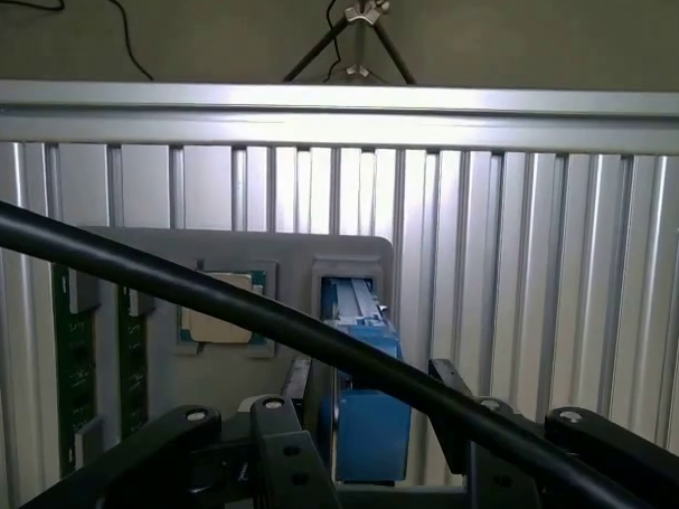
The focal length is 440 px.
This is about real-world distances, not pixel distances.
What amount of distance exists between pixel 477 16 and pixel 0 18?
1.188m

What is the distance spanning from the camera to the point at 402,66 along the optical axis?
0.773 metres

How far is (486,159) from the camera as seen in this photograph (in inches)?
10.76

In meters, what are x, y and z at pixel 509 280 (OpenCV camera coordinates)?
(0.108, 0.016, 0.279)

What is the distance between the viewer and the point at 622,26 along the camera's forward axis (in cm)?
109.8

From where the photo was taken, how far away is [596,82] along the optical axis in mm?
1102

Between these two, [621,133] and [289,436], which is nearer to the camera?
[289,436]

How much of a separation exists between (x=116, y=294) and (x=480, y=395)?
23.1cm

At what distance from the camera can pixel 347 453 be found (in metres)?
0.121

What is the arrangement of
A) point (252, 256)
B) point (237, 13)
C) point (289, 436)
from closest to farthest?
point (289, 436)
point (252, 256)
point (237, 13)

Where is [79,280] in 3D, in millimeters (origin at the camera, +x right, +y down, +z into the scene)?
(-152, 15, 254)

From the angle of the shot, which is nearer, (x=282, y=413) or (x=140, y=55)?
(x=282, y=413)

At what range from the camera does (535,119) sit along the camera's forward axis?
0.271 m

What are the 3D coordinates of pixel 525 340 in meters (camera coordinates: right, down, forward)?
(0.120, 0.056, 0.283)

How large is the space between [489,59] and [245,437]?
3.929 feet

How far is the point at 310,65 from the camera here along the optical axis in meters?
0.991

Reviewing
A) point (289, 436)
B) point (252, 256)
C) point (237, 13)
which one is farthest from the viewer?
point (237, 13)

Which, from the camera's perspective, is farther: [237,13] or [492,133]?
[237,13]

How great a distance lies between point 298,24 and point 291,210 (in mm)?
978

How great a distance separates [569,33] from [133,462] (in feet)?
4.361

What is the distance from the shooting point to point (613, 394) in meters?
0.286

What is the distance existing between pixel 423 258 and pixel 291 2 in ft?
3.394

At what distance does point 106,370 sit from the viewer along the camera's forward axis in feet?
0.917
